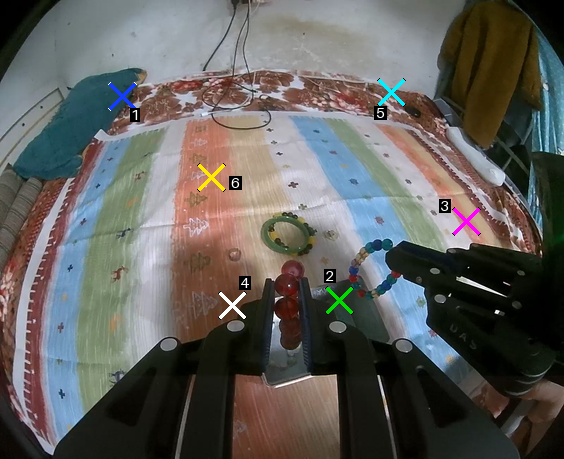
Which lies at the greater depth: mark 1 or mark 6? mark 1
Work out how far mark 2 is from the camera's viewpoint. roughly 277 mm
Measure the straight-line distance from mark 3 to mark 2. roughly 483 mm
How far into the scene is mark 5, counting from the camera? roughly 885 mm
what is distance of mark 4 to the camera roughly 268 mm
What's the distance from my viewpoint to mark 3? roughly 450 mm
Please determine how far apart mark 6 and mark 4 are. roughly 265 mm
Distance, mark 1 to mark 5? roughly 1282 mm
